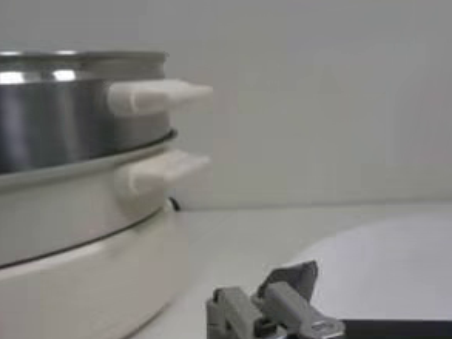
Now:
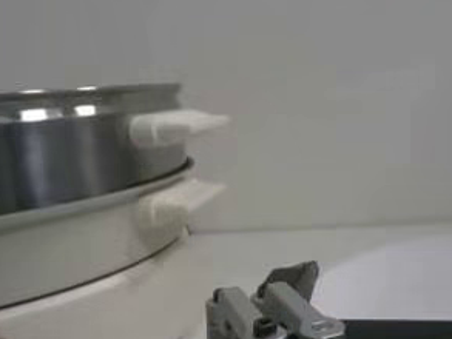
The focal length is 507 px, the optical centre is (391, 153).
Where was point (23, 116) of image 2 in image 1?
[0, 78]
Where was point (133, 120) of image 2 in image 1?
[111, 87]
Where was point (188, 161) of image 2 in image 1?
[172, 131]
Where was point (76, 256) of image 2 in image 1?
[54, 223]
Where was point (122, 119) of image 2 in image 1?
[101, 85]
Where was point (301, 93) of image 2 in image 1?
[293, 70]
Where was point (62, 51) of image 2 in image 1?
[51, 25]
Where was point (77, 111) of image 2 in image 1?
[56, 76]
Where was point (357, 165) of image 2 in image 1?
[348, 144]
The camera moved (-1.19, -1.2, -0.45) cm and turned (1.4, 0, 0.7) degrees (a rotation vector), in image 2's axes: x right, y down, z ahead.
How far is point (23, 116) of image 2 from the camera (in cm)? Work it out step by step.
In image 1: (0, 78)
Lens distortion: too large to triangulate
Estimated depth ≈ 30.4 cm
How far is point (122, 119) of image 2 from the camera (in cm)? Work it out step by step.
In image 1: (101, 85)
Lens distortion: small
Corrected for the turn = (101, 85) rotated by (-1.4, 0, -0.7) degrees = (101, 101)
Disparity in x = 101 - 122 = -21 px
Pixels from centre = 101 - 391 = -290 px
Depth = (focal length × move right - pixels from centre × move ahead) / disparity = (507 × (-1.19) - (-290) × (-0.45)) / (-21) = (-603.33 - 130.5) / (-21) = -733.83 / (-21) = 34.9 cm
